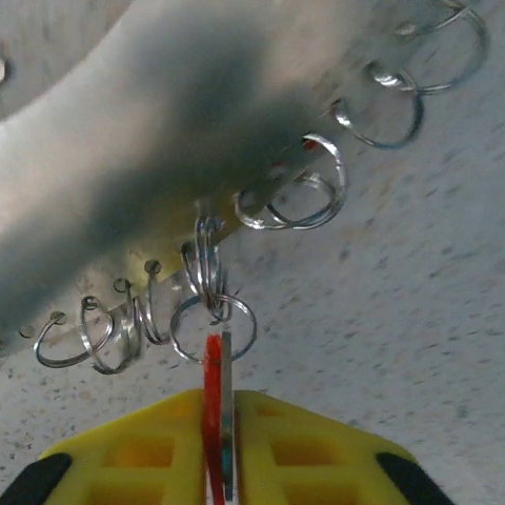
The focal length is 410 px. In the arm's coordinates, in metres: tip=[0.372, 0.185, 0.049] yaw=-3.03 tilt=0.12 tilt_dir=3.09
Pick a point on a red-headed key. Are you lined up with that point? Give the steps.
Red-headed key: pixel (214, 377)
Spot straight below the gripper: (205, 314)
Error right in the picture ≈ -0.002 m
Error up in the picture ≈ 0.019 m (measured parallel to the ground, though from here the point appears below the landing spot)
Picture right, in the arm's axes = (cos(yaw), sin(yaw)) = (cos(-3.03), sin(-3.03)) = (-0.994, -0.111)
Picture up, in the arm's axes = (-sin(yaw), cos(yaw)) = (0.111, -0.994)
Move = error right × picture right + error up × picture up = -0.002 × (-0.994, -0.111) + 0.019 × (0.111, -0.994) = (0.004, -0.019) m
Target = tip + move = (0.372, 0.185) + (0.004, -0.019) = (0.376, 0.166) m
Distance to move = √(0.004² + (-0.019)²) = 0.019 m
Lined up (within 0.02 m)? 0.019 < 0.02, so yes
